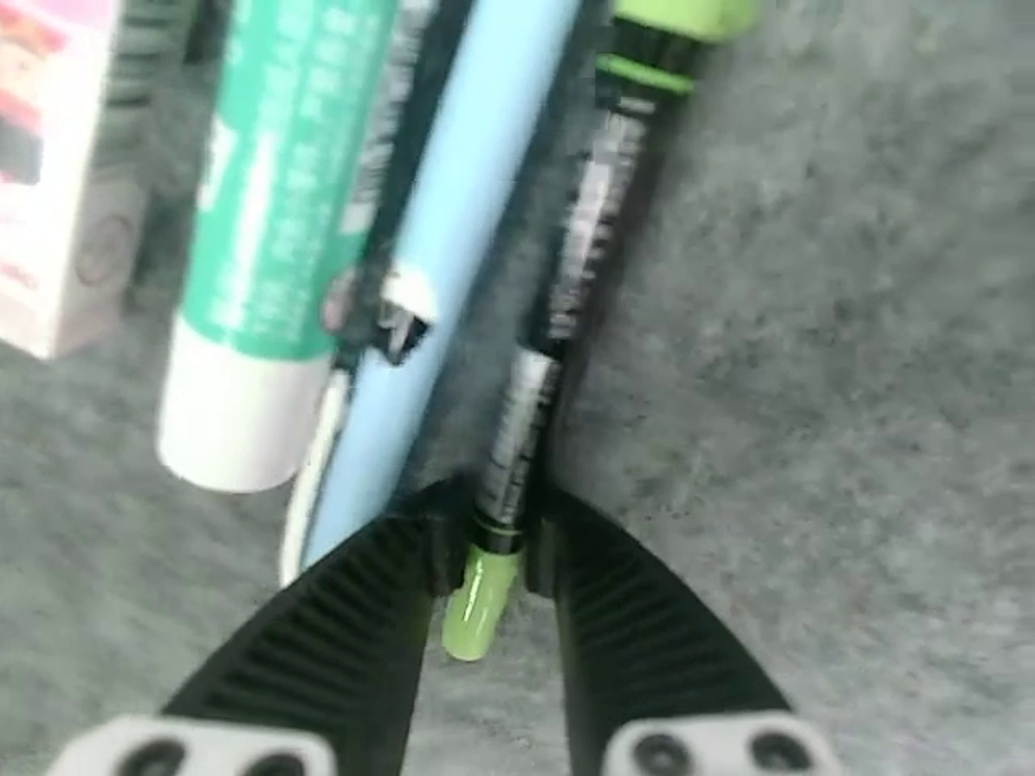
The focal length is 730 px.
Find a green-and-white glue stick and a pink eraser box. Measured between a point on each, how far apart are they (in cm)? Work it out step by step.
Green-and-white glue stick: pixel (277, 212), depth ≈ 8.2 cm
Pink eraser box: pixel (49, 180), depth ≈ 8.5 cm
Gap in the image plane ≈ 2.8 cm
Depth gap = 8.5 - 8.2 = 0.3 cm
Distance = sqrt(gap in the image plane^2 + depth gap^2) = sqrt(2.8^2 + 0.3^2) = 2.8 cm
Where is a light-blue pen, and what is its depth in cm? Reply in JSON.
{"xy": [471, 180], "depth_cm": 8.7}
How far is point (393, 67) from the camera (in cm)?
7.8
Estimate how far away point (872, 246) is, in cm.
9.8
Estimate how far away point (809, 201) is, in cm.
9.6
